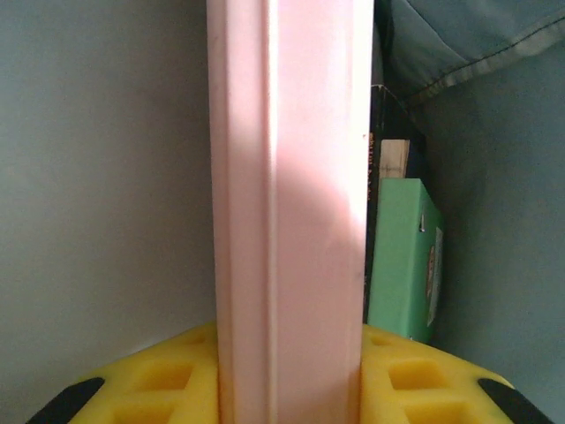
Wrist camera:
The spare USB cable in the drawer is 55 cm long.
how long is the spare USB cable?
The spare USB cable is 55 cm long.
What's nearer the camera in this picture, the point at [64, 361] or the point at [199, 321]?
the point at [64, 361]
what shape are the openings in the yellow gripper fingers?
roughly rectangular
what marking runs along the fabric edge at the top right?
a line of dark stitching
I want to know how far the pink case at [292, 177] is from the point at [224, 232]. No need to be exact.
16 millimetres
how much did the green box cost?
can't tell from the photo
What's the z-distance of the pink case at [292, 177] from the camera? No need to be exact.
59 millimetres
